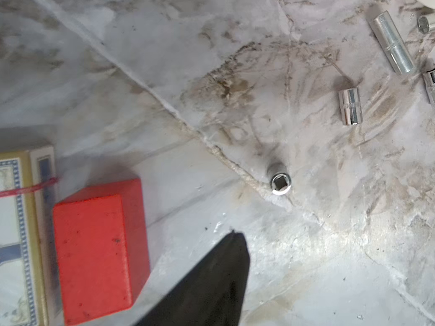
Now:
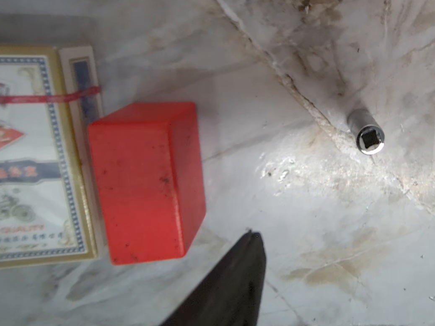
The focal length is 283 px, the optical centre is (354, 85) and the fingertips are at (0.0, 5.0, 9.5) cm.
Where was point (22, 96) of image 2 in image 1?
out of view
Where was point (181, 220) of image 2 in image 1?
[129, 275]
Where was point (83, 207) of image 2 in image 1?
[38, 281]
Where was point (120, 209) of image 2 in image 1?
[76, 272]
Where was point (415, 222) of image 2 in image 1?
[333, 249]
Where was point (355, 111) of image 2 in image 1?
[272, 165]
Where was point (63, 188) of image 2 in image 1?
[22, 266]
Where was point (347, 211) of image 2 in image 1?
[275, 250]
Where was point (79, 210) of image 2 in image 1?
[35, 285]
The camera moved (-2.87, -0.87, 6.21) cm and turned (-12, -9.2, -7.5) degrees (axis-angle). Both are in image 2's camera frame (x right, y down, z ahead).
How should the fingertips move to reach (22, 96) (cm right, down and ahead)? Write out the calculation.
Same point in image 1: out of view, so can't triangulate
Depth ≈ 10.6 cm
Right of the camera = (x - centre x) * depth / focal length = (22 - 354) * 10.6 / 283 = -12.4 cm
Down from the camera = (y - centre y) * depth / focal length = (96 - 85) * 10.6 / 283 = 0.4 cm
Offset = (right, down, depth) - fingertips = (-12.4, 0.4, 10.6) - (0.0, 5.0, 9.5) = (-12.4, -4.6, 1.1) cm
Between the fingers? no
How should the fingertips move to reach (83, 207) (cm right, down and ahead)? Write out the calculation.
Same point in image 1: (38, 281)
Lens distortion: small, but non-square pixels can throw off triangulation
Depth ≈ 11.7 cm
Right of the camera ≈ -11.2 cm
Down from the camera ≈ 4.7 cm
Offset = (right, down, depth) - fingertips = (-11.2, 4.7, 11.7) - (0.0, 5.0, 9.5) = (-11.2, -0.3, 2.2) cm
Between the fingers? no
